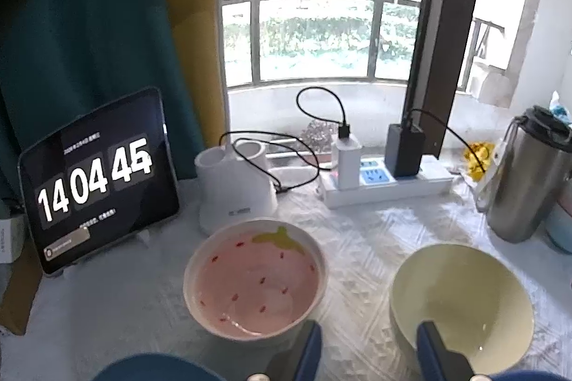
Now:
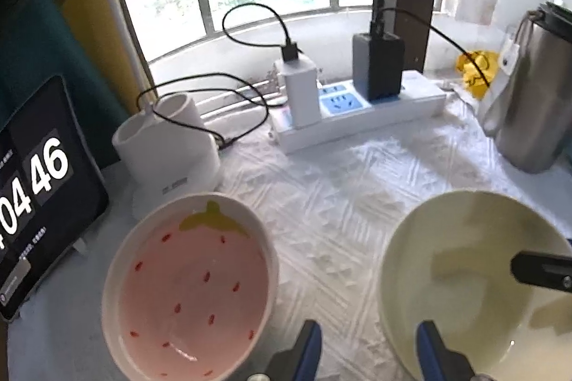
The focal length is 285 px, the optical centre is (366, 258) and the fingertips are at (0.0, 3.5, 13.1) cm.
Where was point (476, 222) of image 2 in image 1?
[461, 269]
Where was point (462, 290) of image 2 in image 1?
[447, 315]
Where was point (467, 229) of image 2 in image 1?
[454, 273]
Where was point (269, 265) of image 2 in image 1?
[321, 275]
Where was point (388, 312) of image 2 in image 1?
[393, 322]
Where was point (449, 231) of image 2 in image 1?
[441, 272]
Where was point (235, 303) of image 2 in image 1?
[282, 301]
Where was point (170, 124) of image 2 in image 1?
[247, 163]
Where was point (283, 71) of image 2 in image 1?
[337, 145]
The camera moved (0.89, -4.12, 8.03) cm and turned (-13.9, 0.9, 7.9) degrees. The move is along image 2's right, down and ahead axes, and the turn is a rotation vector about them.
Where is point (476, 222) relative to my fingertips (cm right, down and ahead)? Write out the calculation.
Match in image 1: (461, 269)
Lens distortion: too large to triangulate
Depth by eye ≈ 16.0 cm
Right of the camera ≈ 6.6 cm
Down from the camera ≈ -2.1 cm
Offset = (right, down, depth) − fingertips = (6.6, -2.1, 16.0) − (0.0, 3.5, 13.1) = (6.6, -5.6, 2.9) cm
Would the fingertips close on that exact spot? no
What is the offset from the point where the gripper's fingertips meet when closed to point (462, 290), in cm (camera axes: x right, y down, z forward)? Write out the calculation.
Match in image 1: (447, 315)
Lens distortion: small
With the camera's turn undone = (447, 315) rotated by (13.9, -0.9, -7.9) degrees = (443, 234)
Shift in y = 234 − 290 = -56 px
Pixels from centre = 234 − 258 = -24 px
Depth = (focal length × move down − pixels from centre × move ahead) ÷ shift = (285 × (-4.12) − (-24) × 8.03) ÷ (-56) = (-1174.2 − (-192.72)) ÷ (-56) = -981.48 ÷ (-56) = 17.5 cm
Right of the camera ≈ 6.1 cm
Down from the camera ≈ 2.1 cm
Offset = (right, down, depth) − fingertips = (6.1, 2.1, 17.5) − (0.0, 3.5, 13.1) = (6.1, -1.4, 4.4) cm
Would the fingertips close on that exact spot? no
